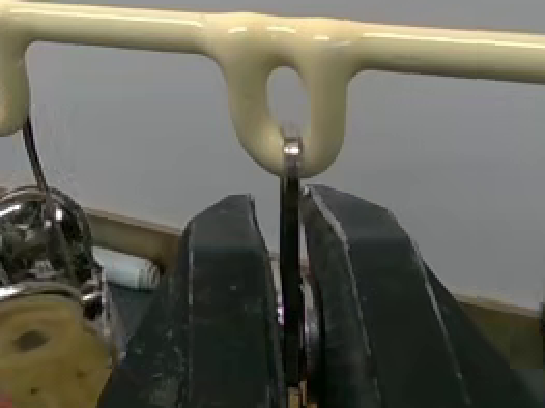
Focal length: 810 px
* **farther item, the metal clip at (289, 181) vs the point at (202, 388):** the metal clip at (289, 181)
* **spatial distance the point at (425, 328) to the metal clip at (289, 181):** 36 millimetres
* **the point at (202, 388) to the point at (241, 278) straight line:** 14 millimetres
* **the point at (392, 222) depth estimate:** 88 millimetres
* **camera depth of the point at (386, 245):** 84 millimetres
* **the point at (332, 371) camera range:** 78 millimetres
